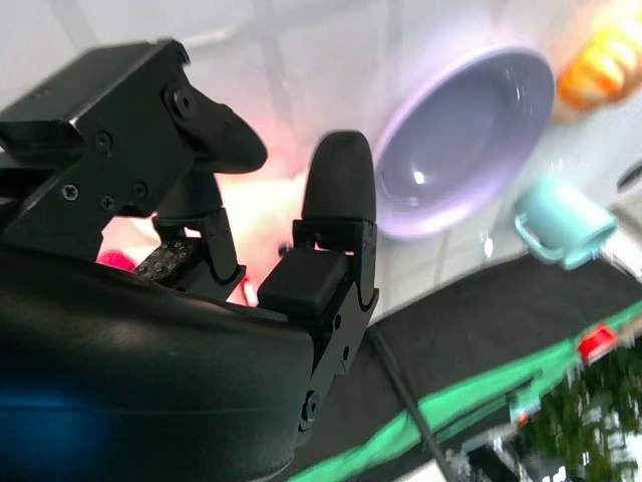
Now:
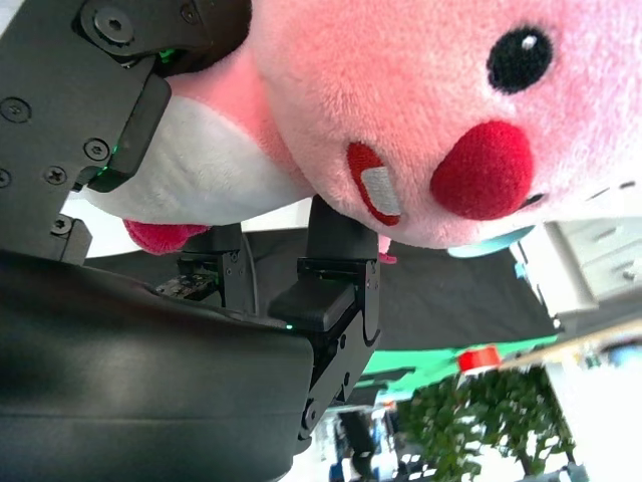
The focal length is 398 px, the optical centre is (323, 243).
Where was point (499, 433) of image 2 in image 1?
[636, 415]
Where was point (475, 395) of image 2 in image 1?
[591, 384]
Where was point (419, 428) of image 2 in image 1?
[551, 439]
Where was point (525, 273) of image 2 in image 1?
[599, 253]
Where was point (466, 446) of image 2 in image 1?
[609, 442]
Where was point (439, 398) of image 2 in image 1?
[556, 400]
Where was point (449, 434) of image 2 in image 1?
[585, 434]
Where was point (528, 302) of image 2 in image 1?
[613, 276]
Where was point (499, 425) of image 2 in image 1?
[631, 406]
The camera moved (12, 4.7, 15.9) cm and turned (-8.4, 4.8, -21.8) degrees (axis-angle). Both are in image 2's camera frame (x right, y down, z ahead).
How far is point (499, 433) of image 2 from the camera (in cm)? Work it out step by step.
In image 1: (636, 415)
Lens distortion: small
Corrected for the turn = (636, 415) rotated by (8.4, -4.8, 21.8) degrees = (504, 428)
Disparity in x = 504 − 499 = 5 px, too small to triangulate
Depth ≈ 380.8 cm
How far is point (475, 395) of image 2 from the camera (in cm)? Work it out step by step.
In image 1: (591, 384)
Lens distortion: small
Corrected for the turn = (591, 384) rotated by (8.4, -4.8, 21.8) degrees = (480, 391)
Disparity in x = 480 − 475 = 5 px, too small to triangulate
Depth ≈ 393.7 cm
